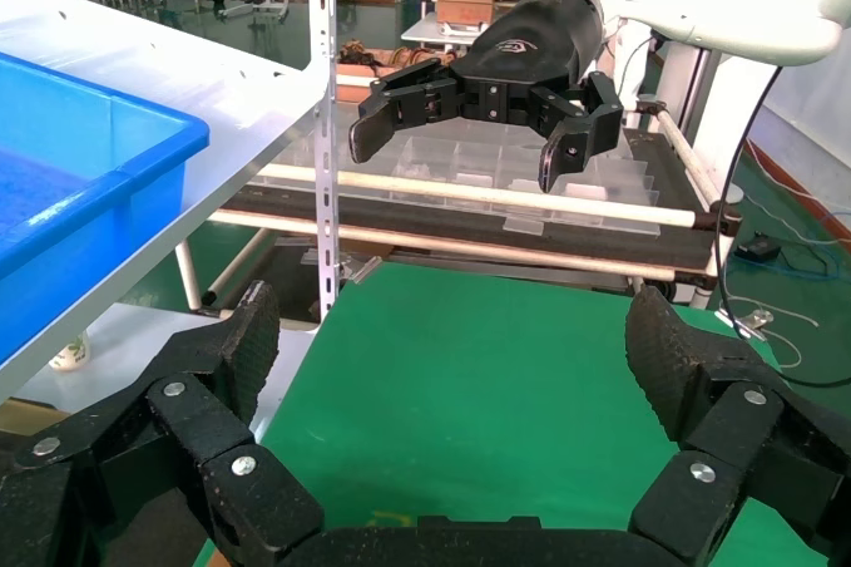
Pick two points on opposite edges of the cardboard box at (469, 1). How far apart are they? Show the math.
Physical span ~ 32.5 cm
Opposite edges: (438, 0), (494, 2)
Apparent span = sqrt((494 - 438)**2 + (2 - 0)**2) = 56 px
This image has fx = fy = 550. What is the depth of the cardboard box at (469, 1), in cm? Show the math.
Distance = focal length * physical span / apparent span = 550 * 32.5 / 56 = 319.2 cm
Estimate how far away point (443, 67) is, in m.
0.344
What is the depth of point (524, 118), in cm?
33.4
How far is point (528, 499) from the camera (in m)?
0.563
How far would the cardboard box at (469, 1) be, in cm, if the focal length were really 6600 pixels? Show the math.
Distance = focal length * physical span / apparent span = 6600 * 32.5 / 56 = 3830.4 cm
